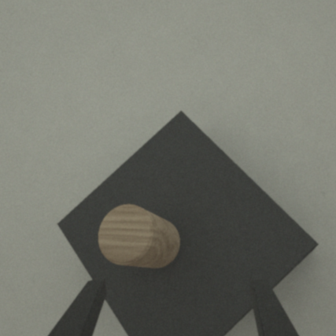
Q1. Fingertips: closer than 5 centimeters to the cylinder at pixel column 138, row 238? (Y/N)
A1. Y

